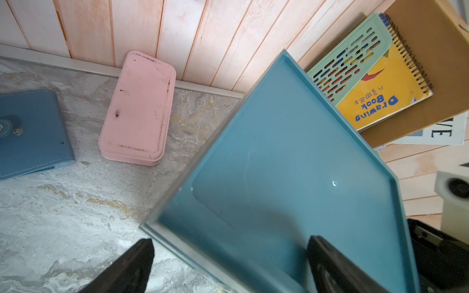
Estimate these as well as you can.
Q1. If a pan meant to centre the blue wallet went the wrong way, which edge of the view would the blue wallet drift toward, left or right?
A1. Left.

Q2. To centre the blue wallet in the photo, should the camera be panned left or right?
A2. Left.

